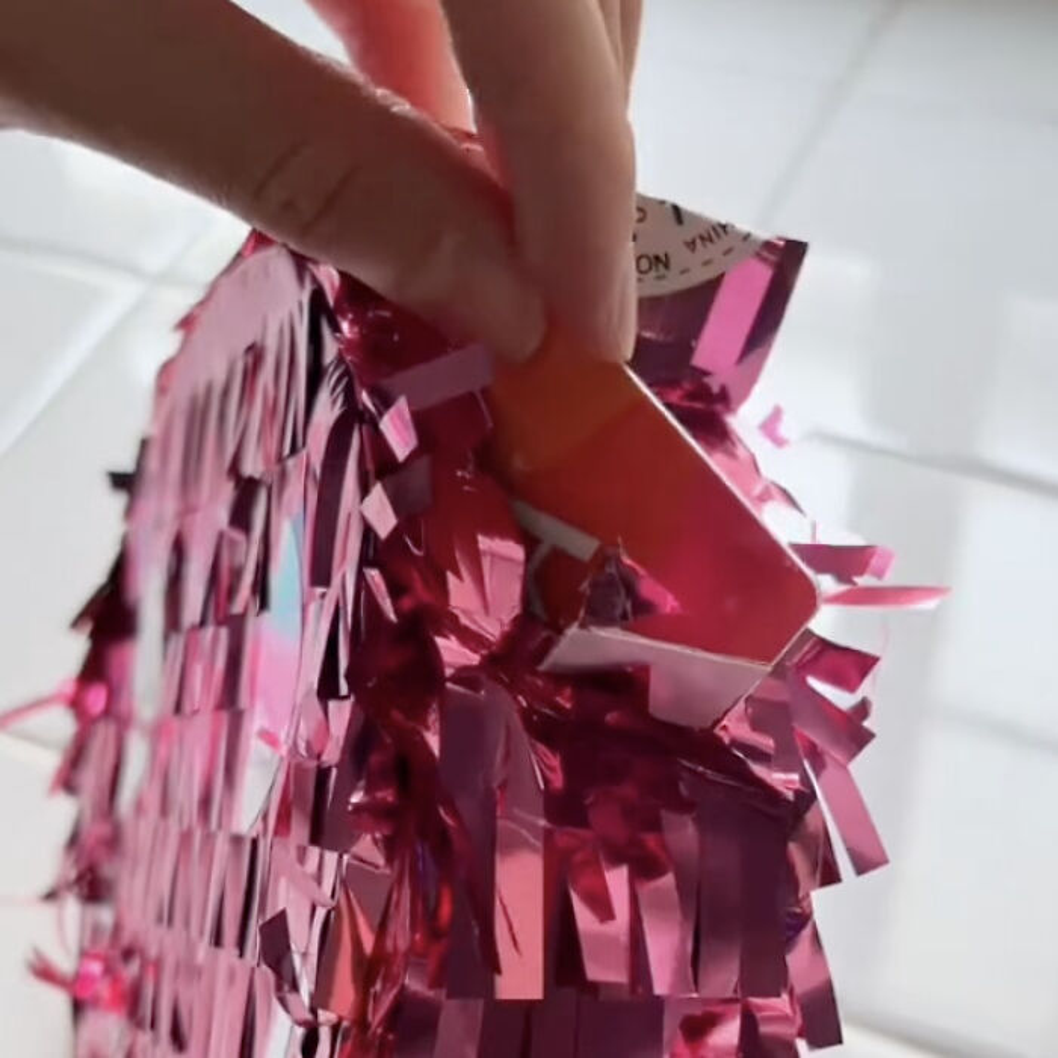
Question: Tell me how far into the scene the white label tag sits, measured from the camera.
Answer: 23.7 in.

